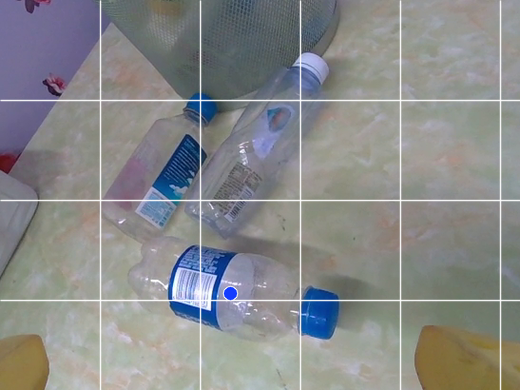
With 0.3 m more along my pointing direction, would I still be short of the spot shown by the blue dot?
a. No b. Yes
a

